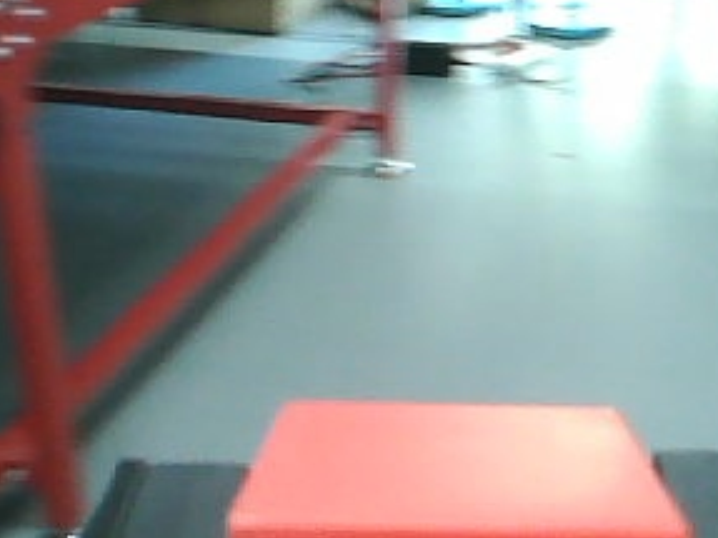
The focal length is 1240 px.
**Depth to the spot at pixel (108, 356), please. A rough figure will do. Don't use digits.**
One hundred eighty-seven centimetres.

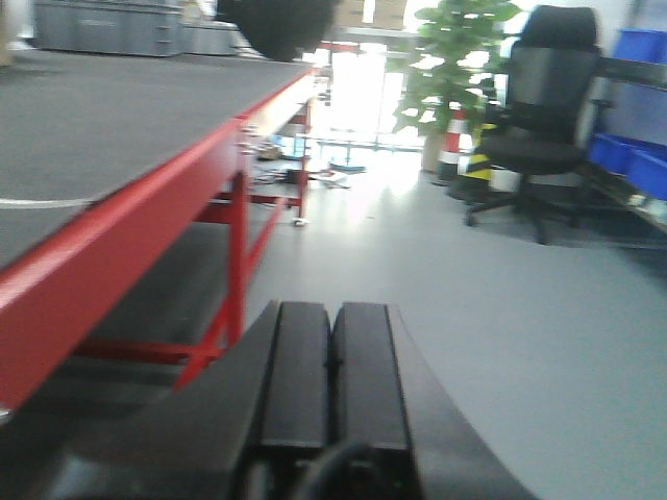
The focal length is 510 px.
**Depth to the spot at pixel (289, 272), please. A rough figure will do. Don't use digits.**
Two hundred thirteen centimetres.

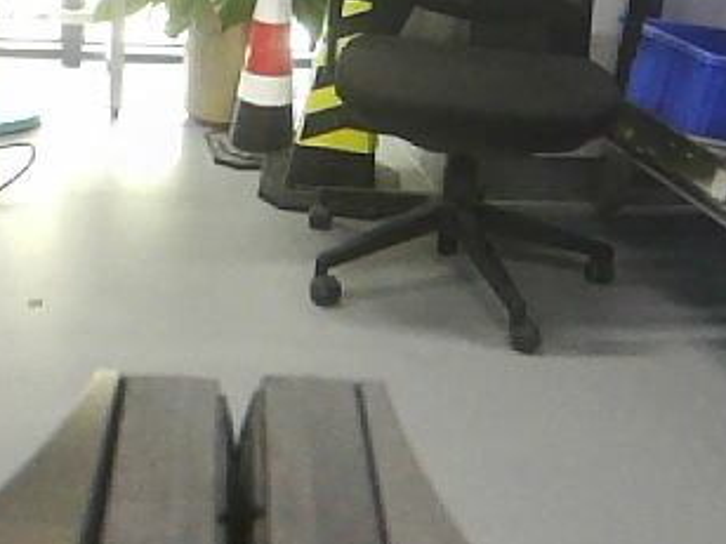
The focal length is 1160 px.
**Depth to the spot at pixel (658, 498), please. A rough figure will do. Don't use digits.**
One hundred seventy-two centimetres.

